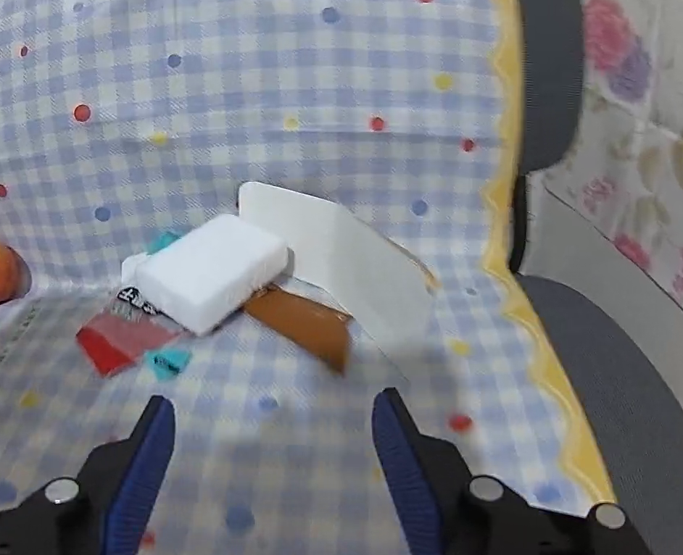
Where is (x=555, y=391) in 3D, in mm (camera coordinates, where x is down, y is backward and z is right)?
(75, -275, 149)

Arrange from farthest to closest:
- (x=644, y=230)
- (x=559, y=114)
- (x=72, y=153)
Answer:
(x=644, y=230), (x=559, y=114), (x=72, y=153)

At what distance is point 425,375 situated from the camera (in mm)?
297

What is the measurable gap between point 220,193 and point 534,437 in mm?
311

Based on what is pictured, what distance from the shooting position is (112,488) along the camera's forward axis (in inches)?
2.71

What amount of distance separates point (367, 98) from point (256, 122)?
0.305 feet

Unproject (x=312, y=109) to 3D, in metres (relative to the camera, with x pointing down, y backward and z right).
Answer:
(-0.137, -0.347, -0.020)

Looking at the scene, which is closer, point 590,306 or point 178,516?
point 178,516

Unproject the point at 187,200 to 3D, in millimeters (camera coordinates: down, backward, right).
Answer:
(-70, -375, -135)

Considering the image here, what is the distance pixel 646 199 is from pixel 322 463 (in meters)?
0.515

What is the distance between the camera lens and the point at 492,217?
40.7cm

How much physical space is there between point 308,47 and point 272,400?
0.883 ft

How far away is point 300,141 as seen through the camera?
1.177ft

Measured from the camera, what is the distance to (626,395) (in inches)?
10.41

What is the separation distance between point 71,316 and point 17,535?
330 millimetres

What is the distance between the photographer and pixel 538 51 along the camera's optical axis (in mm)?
331

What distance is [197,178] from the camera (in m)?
0.363

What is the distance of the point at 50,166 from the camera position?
328 mm

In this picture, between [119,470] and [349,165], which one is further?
[349,165]

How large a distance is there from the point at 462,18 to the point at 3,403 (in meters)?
0.469

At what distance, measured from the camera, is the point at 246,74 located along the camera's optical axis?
1.081ft

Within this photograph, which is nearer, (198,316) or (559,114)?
(198,316)

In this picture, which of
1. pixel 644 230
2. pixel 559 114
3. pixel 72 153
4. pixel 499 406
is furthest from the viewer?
pixel 644 230
